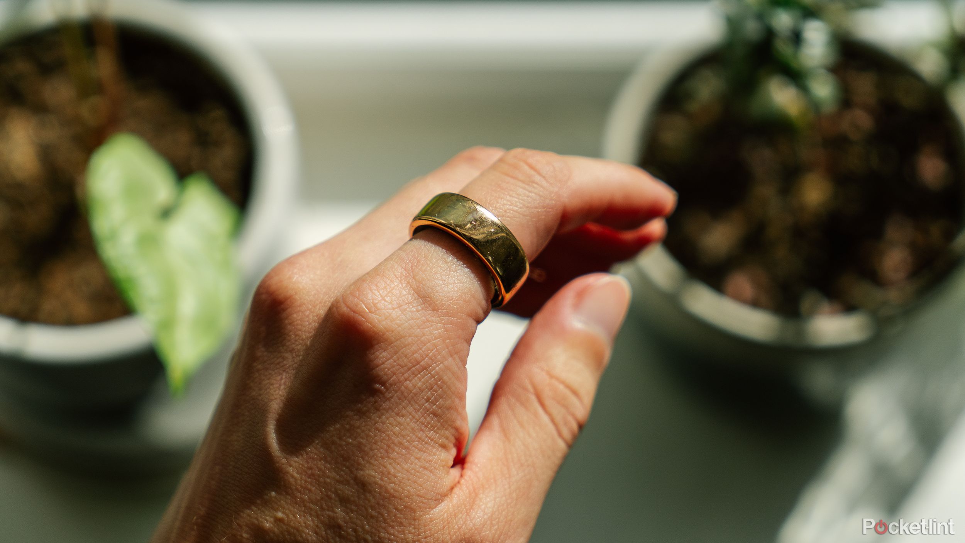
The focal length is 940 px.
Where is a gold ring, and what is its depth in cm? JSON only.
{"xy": [479, 240], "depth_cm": 17.7}
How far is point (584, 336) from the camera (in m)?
0.20
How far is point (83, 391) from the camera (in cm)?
22.4
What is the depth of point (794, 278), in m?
0.25
